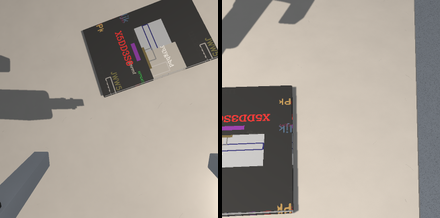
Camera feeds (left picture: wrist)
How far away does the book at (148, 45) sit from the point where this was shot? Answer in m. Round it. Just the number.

0.34

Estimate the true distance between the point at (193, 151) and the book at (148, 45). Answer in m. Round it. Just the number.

0.22

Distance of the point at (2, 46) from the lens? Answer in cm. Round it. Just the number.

41

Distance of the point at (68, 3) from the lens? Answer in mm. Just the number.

405

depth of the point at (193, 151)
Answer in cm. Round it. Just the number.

30

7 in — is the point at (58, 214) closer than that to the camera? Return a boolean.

False

